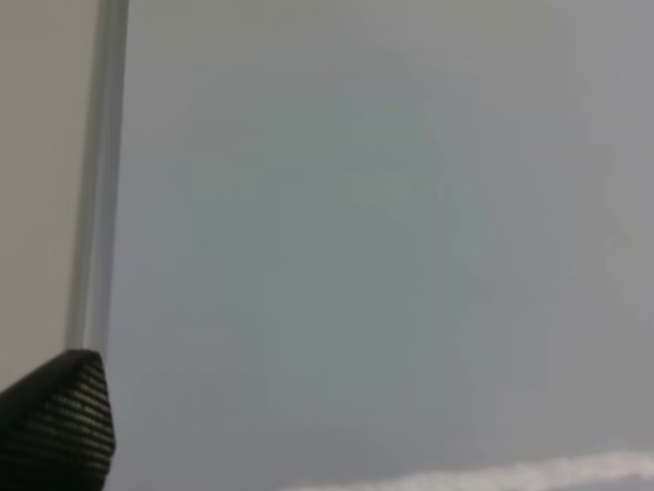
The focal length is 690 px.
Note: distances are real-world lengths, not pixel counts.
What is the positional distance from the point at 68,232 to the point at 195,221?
80 mm

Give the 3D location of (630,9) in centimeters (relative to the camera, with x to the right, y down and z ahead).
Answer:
(21.6, -16.8, 49.1)

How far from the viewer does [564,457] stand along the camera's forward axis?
0.394 metres

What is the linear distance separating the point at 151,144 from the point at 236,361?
0.160 m

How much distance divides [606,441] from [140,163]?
334 mm

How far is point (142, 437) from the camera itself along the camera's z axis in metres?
0.399

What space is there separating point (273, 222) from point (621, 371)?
22.9cm

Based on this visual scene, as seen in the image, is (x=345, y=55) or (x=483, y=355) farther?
(x=345, y=55)

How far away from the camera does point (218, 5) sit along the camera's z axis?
0.504 m

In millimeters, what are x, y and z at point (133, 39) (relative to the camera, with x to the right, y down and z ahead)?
(-138, -148, 497)

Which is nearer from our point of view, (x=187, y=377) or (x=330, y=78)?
(x=187, y=377)

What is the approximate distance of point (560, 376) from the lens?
1.338ft

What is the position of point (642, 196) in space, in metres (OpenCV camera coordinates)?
(0.202, -0.032, 0.444)

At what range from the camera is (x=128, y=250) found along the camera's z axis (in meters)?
0.438

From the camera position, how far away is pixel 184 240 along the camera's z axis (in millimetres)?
440

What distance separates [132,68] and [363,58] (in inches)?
6.41

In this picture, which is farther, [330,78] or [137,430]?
[330,78]

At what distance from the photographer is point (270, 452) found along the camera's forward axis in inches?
15.55

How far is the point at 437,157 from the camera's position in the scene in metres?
0.456

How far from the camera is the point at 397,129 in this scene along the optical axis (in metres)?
0.464

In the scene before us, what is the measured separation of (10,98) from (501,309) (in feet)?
1.158
